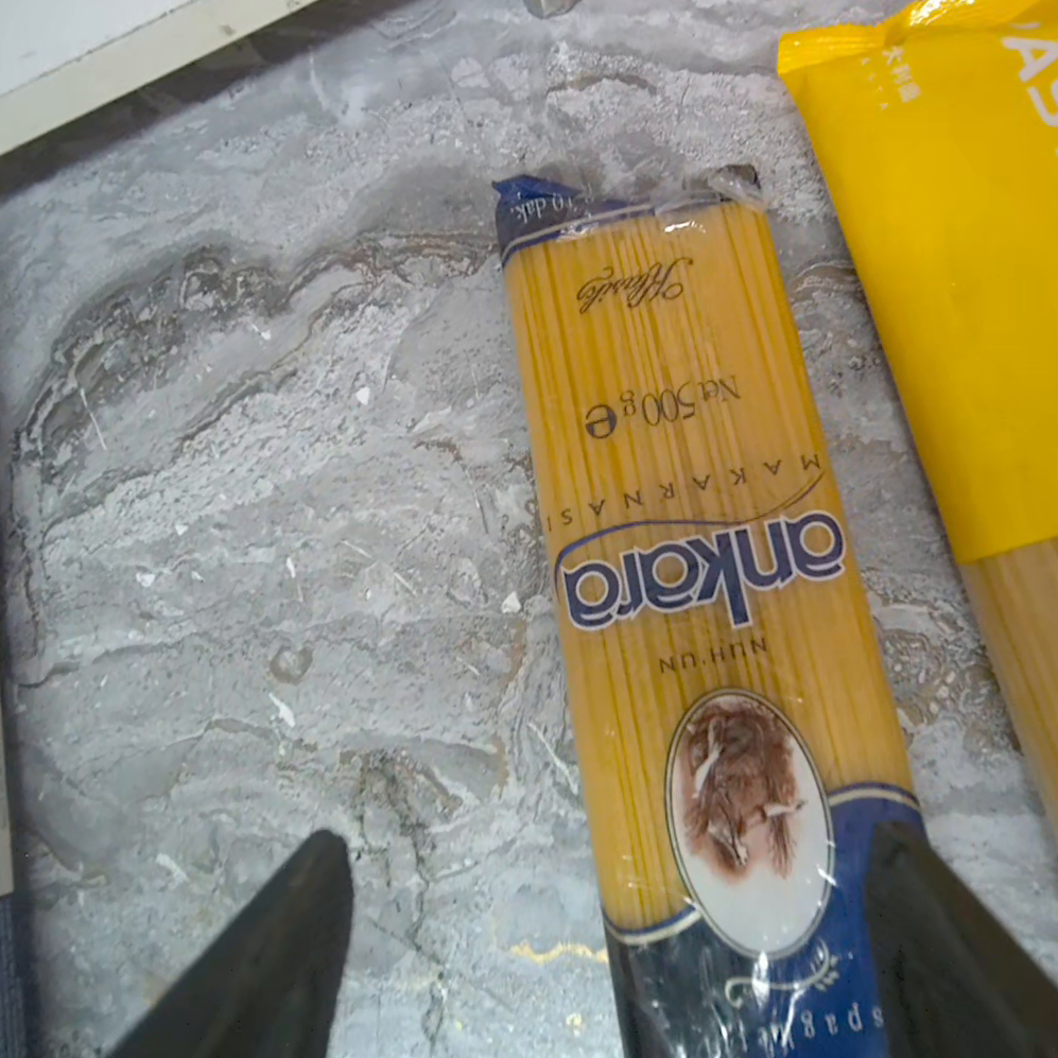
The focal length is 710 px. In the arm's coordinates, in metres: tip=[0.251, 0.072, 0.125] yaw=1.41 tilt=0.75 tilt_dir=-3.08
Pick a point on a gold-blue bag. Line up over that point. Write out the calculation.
Gold-blue bag: pixel (690, 555)
Going straight down, the gripper lands at: (662, 770)
Offset right in the image ≈ 0.009 m
Offset up in the image ≈ 0.051 m
Image right, in the arm's axes = (cos(yaw), sin(yaw)) = (cos(1.41), sin(1.41)) = (0.160, 0.987)
Image up, in the arm's axes = (-sin(yaw), cos(yaw)) = (-0.987, 0.160)
Move = offset right × image right + offset up × image up = 0.009 × (0.160, 0.987) + 0.051 × (-0.987, 0.160) = (-0.049, 0.017) m
Goal = tip + move = (0.251, 0.072) + (-0.049, 0.017) = (0.202, 0.089) m
Length of the move = √((-0.049)² + 0.017²) = 0.052 m
Already lined up (within 0.02 m)? 0.052 ≥ 0.02, so no
